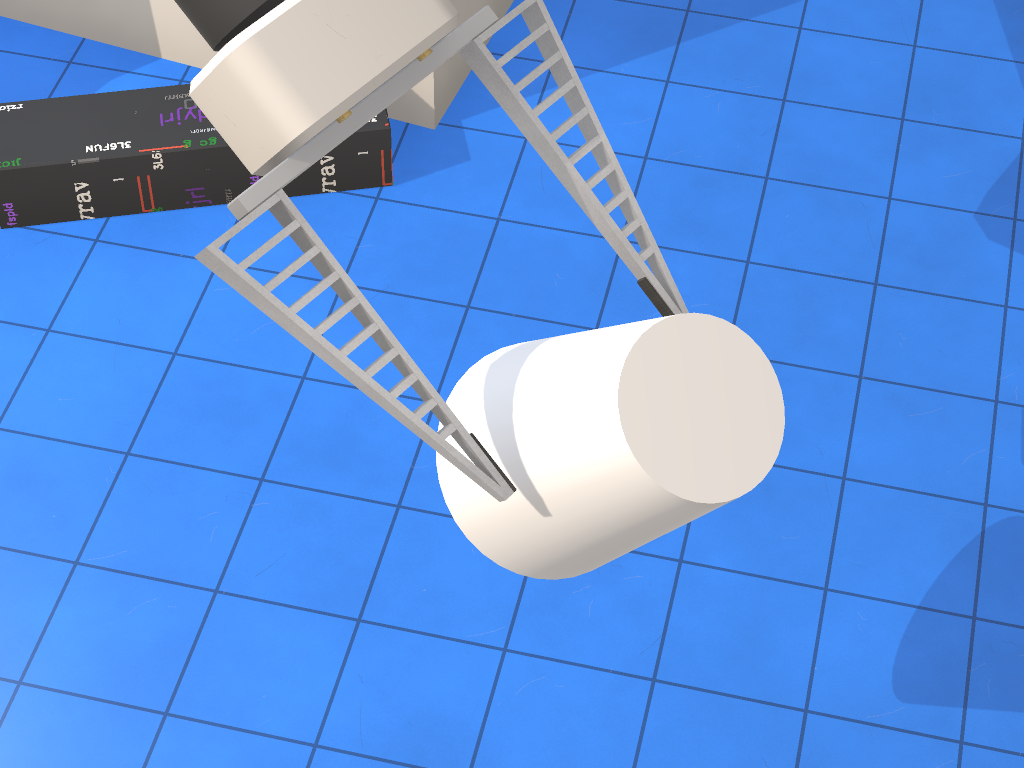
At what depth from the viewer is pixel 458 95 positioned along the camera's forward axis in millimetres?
1031

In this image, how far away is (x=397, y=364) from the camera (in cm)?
61.0

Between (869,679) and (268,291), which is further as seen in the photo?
(869,679)

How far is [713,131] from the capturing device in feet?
3.331

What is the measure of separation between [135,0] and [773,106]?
1.059 ft

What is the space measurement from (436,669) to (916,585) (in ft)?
0.648

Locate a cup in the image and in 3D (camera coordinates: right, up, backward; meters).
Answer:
(611, 439), at (0.028, -0.016, -0.584)

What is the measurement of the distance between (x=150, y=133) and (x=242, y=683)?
287mm

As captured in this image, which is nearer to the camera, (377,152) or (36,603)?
(36,603)

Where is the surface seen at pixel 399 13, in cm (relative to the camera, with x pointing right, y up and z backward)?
(-3.3, 10.9, -60.2)

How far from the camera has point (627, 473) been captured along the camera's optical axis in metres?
0.585

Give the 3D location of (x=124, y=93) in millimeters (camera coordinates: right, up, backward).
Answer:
(-183, 137, -971)

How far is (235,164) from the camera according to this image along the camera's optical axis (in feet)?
3.140

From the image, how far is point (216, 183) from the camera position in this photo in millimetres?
964

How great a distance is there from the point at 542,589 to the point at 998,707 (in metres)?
0.183

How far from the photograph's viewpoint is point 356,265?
94.9 cm

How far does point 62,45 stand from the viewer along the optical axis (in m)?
1.053

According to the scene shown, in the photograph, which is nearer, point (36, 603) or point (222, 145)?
point (36, 603)
